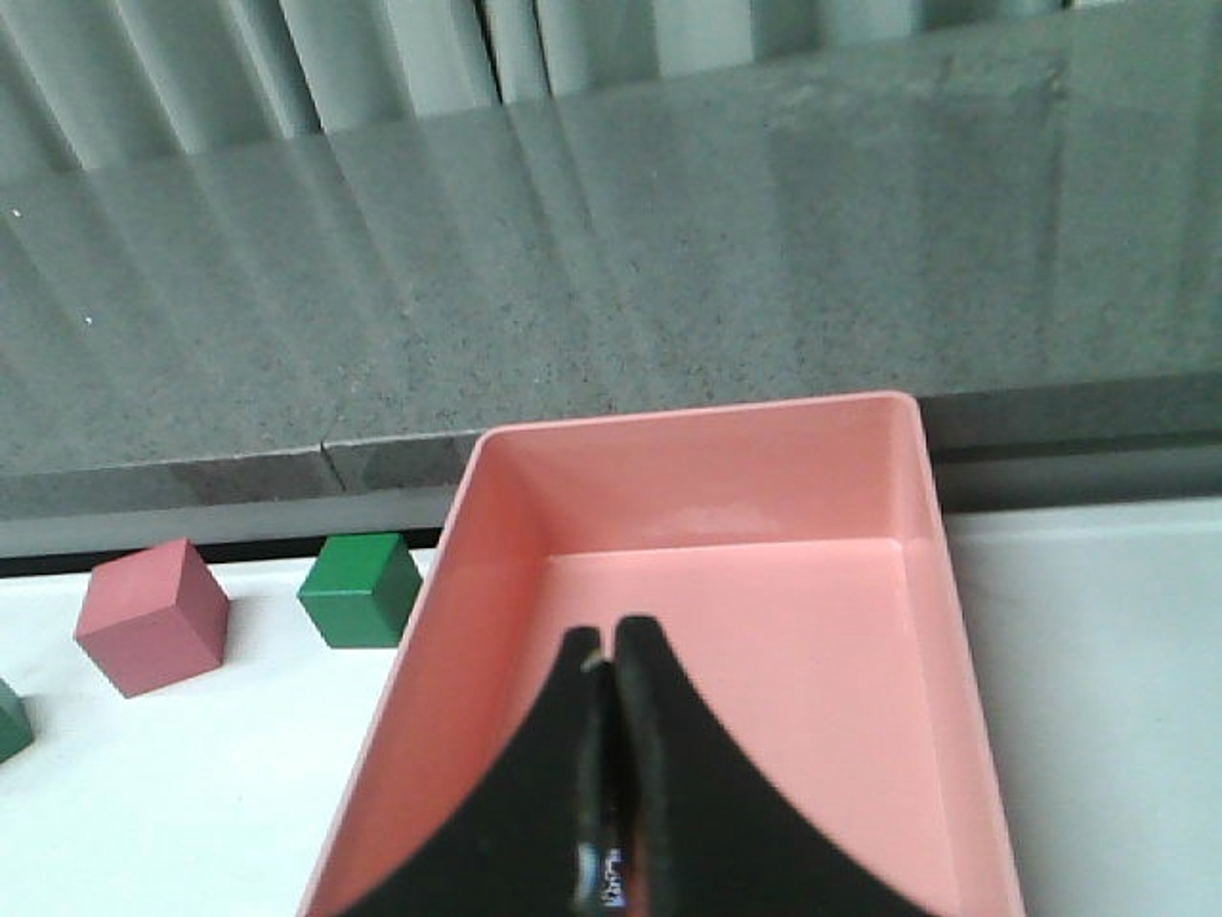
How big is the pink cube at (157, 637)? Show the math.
True size ~ 8.2 cm
Edges: (130, 555), (173, 683)
Apparent size = sqrt((173 - 130)**2 + (683 - 555)**2) = 135 px
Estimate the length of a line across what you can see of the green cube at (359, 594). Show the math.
True size ~ 6.5 cm
Edges: (359, 535), (359, 646)
Apparent size = 646 - 535 = 111 px
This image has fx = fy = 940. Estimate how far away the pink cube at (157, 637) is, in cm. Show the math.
Depth = focal length * true size / apparent size = 940 * 8.2 / 135 = 57.1 cm
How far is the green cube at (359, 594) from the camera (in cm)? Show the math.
Depth = focal length * true size / apparent size = 940 * 6.5 / 111 = 55.0 cm
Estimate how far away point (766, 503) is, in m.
0.54
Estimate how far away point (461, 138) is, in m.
0.99
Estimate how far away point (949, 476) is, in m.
0.55
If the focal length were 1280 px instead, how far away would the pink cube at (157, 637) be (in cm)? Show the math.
Depth = focal length * true size / apparent size = 1280 * 8.2 / 135 = 77.7 cm
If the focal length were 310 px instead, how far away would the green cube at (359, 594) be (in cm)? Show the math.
Depth = focal length * true size / apparent size = 310 * 6.5 / 111 = 18.2 cm
